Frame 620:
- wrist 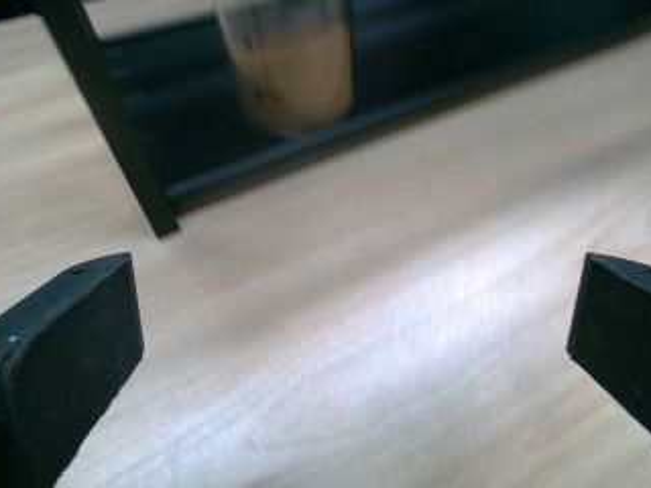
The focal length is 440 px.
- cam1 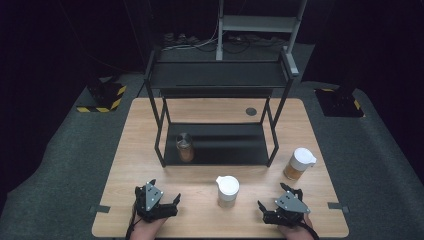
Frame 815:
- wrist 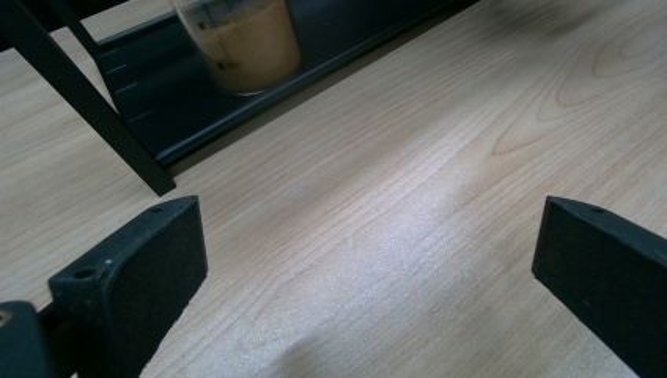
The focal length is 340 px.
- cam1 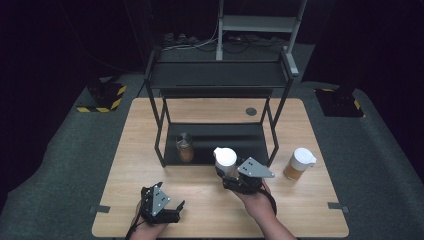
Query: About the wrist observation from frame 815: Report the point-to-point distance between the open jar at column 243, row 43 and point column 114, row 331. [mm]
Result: 214 millimetres.
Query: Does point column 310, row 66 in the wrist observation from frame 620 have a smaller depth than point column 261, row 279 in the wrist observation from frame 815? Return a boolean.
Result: False
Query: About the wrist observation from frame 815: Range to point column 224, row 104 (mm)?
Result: 256 millimetres.
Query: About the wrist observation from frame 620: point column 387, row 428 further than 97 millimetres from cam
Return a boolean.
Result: True
